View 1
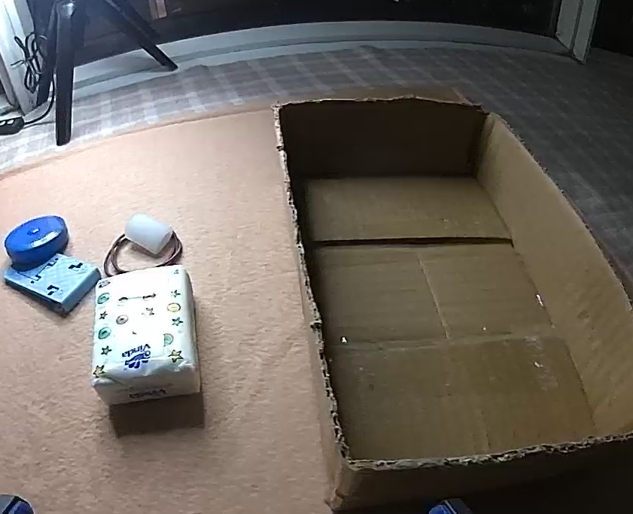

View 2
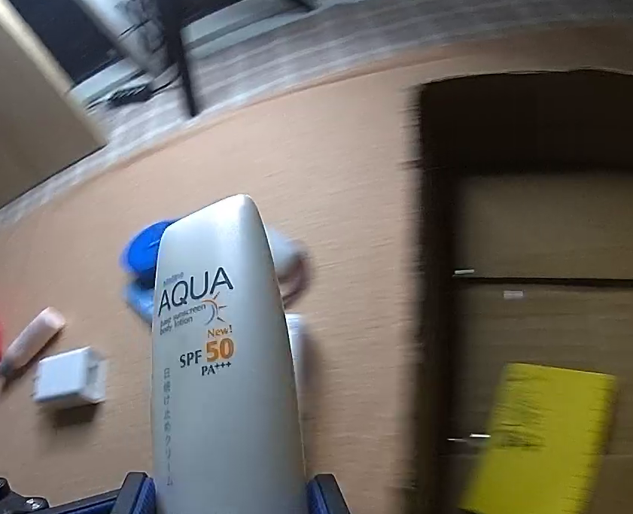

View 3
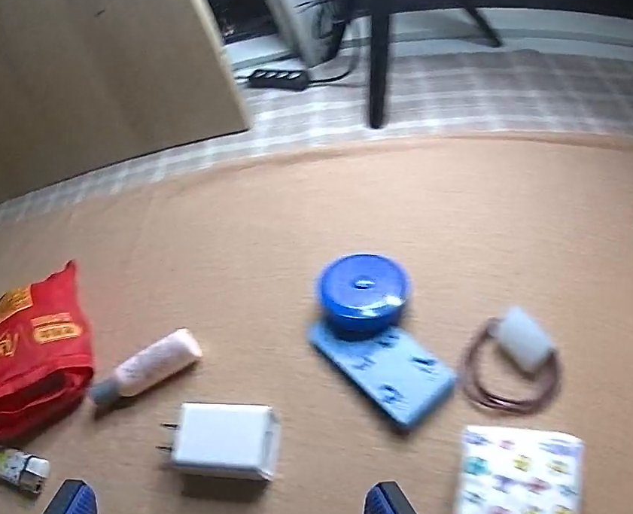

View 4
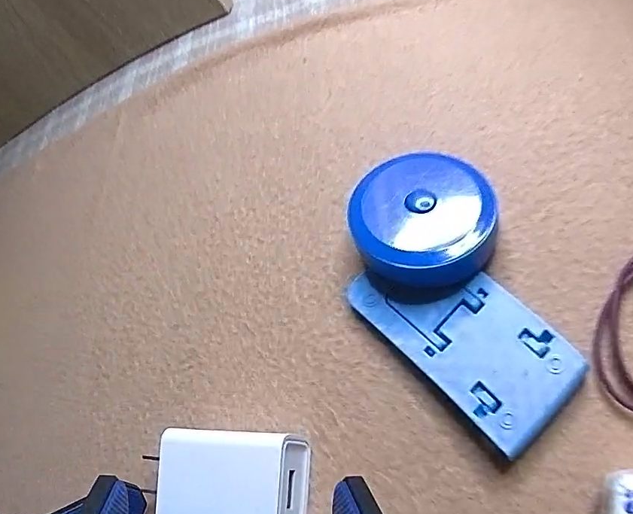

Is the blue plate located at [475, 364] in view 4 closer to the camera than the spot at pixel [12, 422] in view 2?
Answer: yes
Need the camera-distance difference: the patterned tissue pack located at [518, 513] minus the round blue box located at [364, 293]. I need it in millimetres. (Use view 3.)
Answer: about -96mm
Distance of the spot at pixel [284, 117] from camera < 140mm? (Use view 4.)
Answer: no
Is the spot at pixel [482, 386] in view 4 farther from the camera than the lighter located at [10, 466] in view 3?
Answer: no
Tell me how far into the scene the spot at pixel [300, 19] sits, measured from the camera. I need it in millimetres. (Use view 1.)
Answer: about 605mm
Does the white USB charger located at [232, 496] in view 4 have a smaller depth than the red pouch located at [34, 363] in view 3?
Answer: yes
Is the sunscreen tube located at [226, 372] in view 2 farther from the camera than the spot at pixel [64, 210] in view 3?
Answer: no
